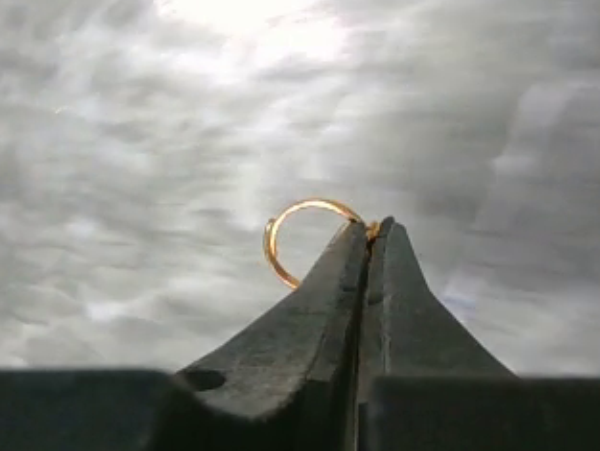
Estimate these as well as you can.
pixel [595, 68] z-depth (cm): 15.0
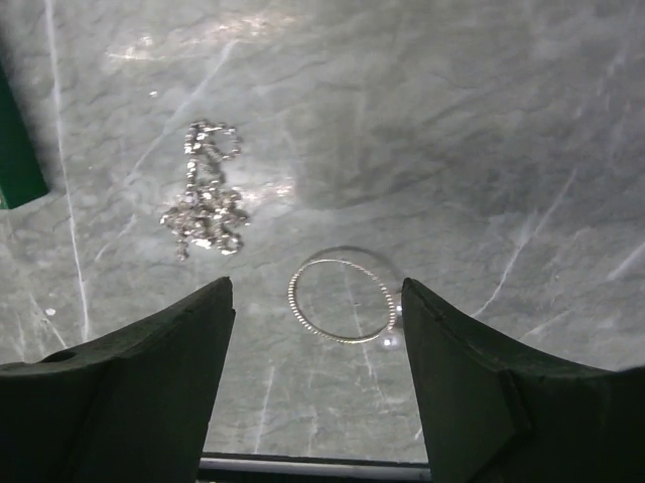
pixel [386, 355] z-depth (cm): 22.4
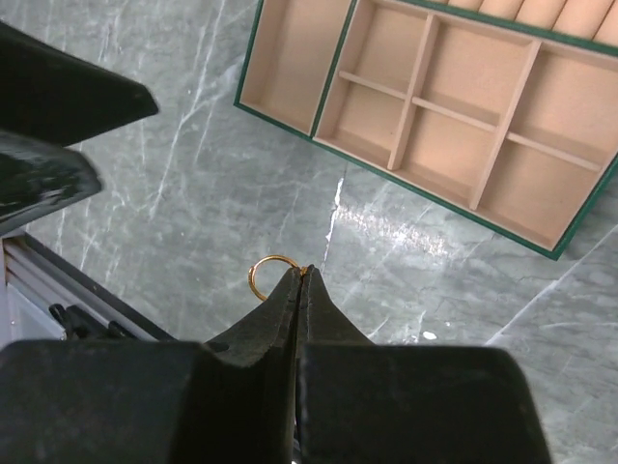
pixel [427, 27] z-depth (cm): 18.7
